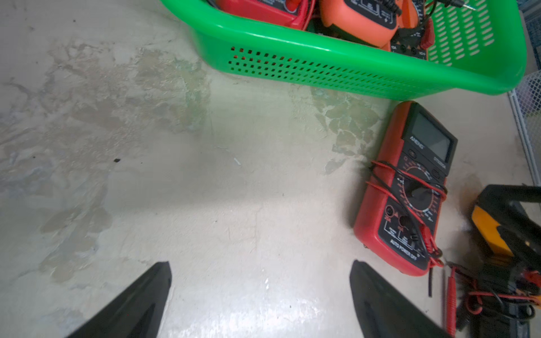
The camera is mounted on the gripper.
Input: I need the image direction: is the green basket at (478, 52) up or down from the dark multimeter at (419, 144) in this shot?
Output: up
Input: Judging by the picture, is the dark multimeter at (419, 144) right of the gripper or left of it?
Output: right
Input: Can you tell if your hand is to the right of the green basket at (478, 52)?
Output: no
